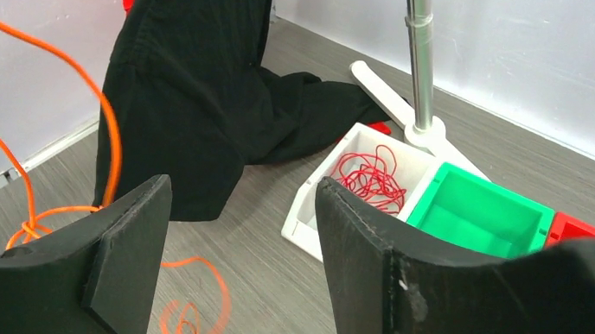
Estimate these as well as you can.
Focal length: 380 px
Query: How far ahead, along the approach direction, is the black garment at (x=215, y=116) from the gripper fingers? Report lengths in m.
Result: 0.188 m ahead.
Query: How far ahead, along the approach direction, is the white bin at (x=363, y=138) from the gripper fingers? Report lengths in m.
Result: 0.246 m ahead.
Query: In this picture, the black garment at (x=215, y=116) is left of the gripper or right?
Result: Left, no doubt.
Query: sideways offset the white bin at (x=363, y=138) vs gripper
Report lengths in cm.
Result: 16.2 cm right to line up with the white bin at (x=363, y=138).
